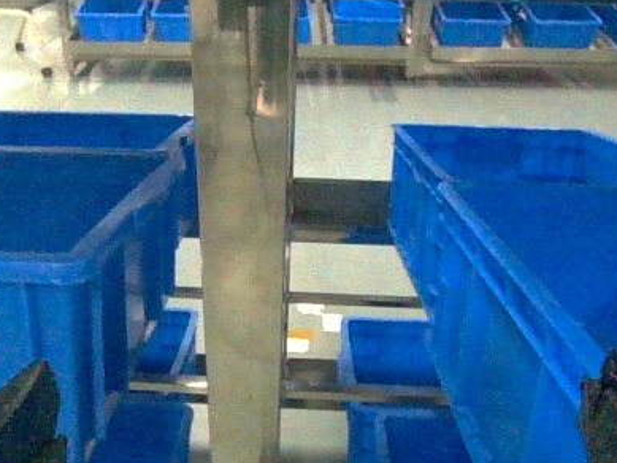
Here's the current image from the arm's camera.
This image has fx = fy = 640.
camera range gap pixel (x=433, y=167) over pixel (x=233, y=443) ... 40.2 centimeters
more remote of pixel (x=80, y=374) and pixel (x=157, y=186) ... Pixel (x=157, y=186)
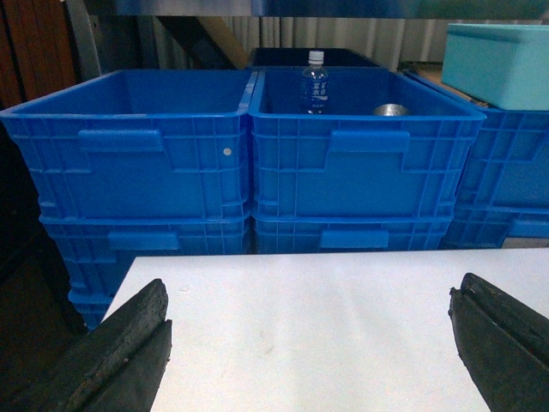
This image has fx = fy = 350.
camera range gap pixel (x=84, y=70) over pixel (x=505, y=117) ... 26.2 centimeters
more remote of pixel (x=58, y=122) and pixel (x=169, y=235) ... Pixel (x=169, y=235)
